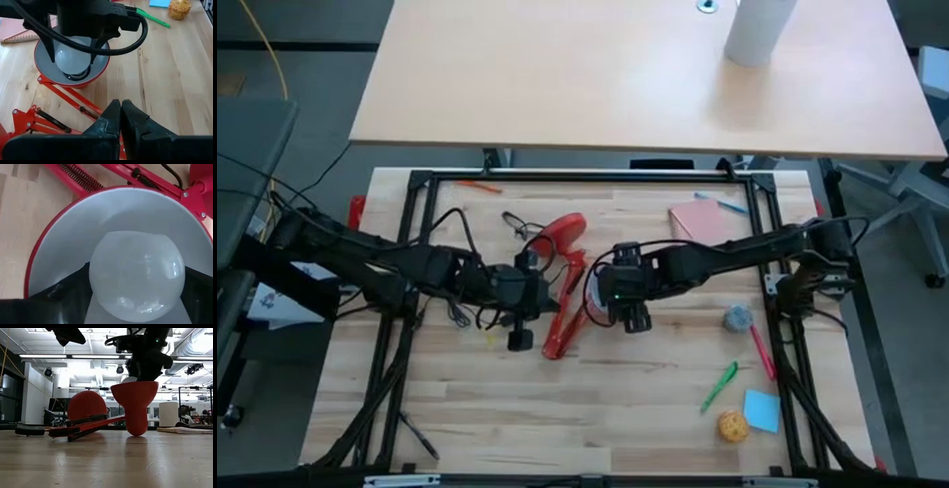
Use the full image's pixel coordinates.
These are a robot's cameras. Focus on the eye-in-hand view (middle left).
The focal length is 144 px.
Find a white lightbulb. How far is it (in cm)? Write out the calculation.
Position in the image: (137, 274)
Opposite edges: (89, 271), (184, 282)
Size in the image = √((184 − 89)² + (282 − 271)²) = 96 px
Actual size ≈ 5.6 cm
Distance = focal length × actual size ÷ size in the image = 144 × 5.6 ÷ 96 = 8.4 cm
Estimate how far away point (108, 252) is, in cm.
8.3
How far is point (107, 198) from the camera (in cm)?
9.3
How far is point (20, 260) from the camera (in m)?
0.177
